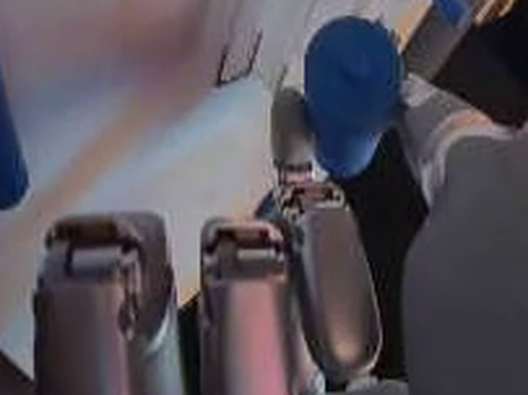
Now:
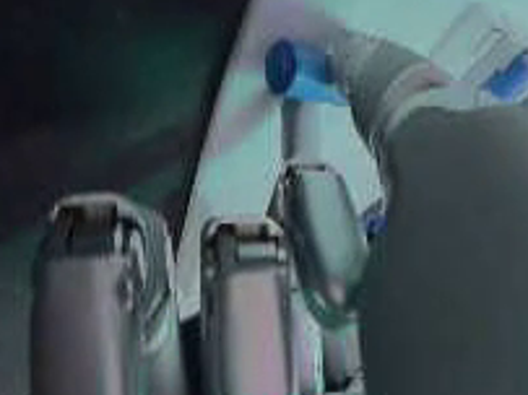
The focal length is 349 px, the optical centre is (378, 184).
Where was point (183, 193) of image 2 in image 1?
out of view
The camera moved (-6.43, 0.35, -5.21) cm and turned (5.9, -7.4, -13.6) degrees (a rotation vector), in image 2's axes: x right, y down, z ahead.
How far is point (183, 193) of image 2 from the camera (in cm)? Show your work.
In image 1: out of view, so can't triangulate
Depth: about 14.2 cm
